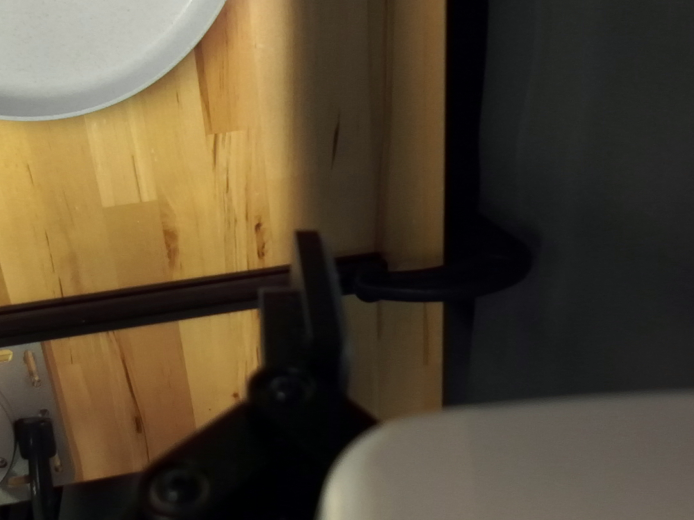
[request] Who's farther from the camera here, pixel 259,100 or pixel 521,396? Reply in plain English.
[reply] Of pixel 259,100 and pixel 521,396, the camera is farther from pixel 521,396.
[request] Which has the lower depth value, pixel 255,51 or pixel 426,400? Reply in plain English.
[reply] Of pixel 255,51 and pixel 426,400, the lower depth value goes to pixel 255,51.
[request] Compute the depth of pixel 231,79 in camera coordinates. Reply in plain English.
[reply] Seen from the camera, pixel 231,79 lies at a depth of 40.0cm.
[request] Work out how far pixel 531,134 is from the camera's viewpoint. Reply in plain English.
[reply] Looking through the camera, pixel 531,134 is about 49.3cm away.
